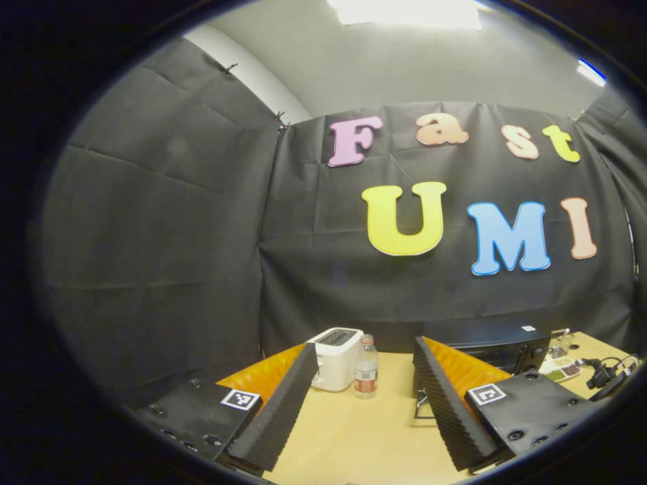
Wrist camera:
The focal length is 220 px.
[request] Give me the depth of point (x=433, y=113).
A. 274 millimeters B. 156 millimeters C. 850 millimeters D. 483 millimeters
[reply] C.
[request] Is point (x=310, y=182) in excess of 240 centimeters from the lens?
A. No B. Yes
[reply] A.
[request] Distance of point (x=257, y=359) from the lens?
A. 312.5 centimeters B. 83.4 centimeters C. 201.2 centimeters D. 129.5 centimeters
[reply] B.
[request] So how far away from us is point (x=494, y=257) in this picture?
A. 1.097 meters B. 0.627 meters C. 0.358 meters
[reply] B.
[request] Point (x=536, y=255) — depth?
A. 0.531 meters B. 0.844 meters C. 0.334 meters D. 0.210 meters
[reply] A.
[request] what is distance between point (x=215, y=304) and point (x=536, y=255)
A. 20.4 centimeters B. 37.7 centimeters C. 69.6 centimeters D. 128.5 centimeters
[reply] D.
